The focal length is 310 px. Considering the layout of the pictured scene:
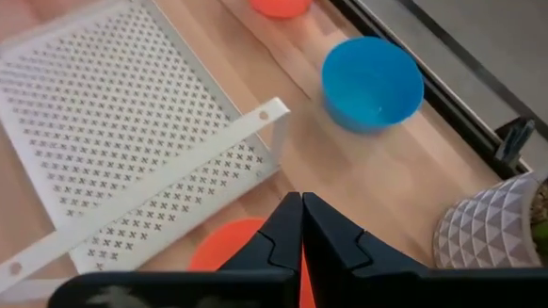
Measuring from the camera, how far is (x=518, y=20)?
1.680 m

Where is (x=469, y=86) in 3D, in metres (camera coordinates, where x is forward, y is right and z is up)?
(1.492, 0.967, 0.335)

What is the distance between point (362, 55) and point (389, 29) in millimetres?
78

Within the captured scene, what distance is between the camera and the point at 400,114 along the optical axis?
352 millimetres

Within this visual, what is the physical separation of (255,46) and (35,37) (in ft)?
0.907

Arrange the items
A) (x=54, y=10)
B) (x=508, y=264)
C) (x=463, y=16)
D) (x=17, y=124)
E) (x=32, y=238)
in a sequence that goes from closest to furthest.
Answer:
(x=508, y=264), (x=32, y=238), (x=17, y=124), (x=54, y=10), (x=463, y=16)

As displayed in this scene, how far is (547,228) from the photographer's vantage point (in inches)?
9.14

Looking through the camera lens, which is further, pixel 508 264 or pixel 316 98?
pixel 316 98

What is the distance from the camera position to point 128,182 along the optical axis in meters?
0.329

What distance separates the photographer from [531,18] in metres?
1.692

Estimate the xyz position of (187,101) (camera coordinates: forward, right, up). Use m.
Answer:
(0.370, -0.103, 0.063)

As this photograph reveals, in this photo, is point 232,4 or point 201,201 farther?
point 232,4

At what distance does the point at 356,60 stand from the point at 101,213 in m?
0.323

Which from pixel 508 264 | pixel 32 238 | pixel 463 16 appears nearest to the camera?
pixel 508 264

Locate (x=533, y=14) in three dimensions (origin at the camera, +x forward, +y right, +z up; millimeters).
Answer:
(1701, 1468, 787)

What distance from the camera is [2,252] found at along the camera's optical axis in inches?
11.65

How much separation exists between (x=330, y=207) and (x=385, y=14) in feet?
5.922

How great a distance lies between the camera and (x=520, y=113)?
1.455 meters

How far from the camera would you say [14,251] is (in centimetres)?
29.8

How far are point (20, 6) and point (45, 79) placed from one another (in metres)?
0.127

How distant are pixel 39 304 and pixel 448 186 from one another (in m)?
0.439

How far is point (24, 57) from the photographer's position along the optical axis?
37.6cm

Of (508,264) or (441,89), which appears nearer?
(508,264)
